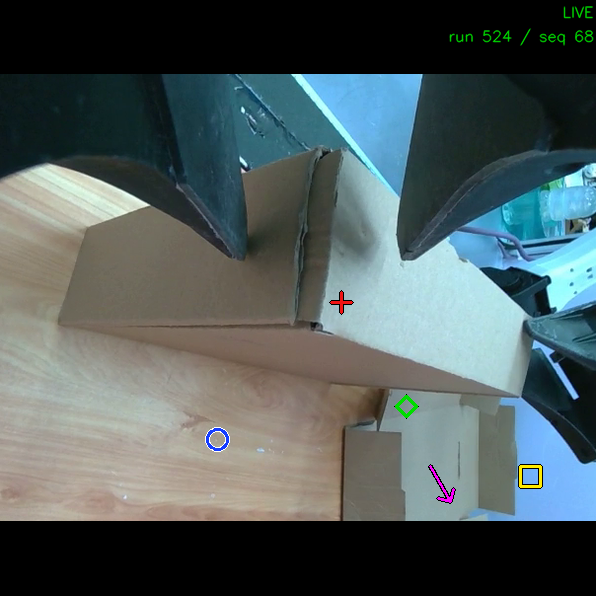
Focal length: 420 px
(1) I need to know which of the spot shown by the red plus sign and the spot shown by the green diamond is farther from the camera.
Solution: the spot shown by the green diamond
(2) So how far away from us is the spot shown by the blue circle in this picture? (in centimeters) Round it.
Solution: approximately 32 cm
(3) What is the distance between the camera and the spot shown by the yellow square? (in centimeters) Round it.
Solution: approximately 70 cm
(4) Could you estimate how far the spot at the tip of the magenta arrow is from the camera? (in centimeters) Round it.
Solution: approximately 62 cm
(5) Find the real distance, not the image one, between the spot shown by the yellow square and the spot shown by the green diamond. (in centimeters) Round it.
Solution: approximately 35 cm
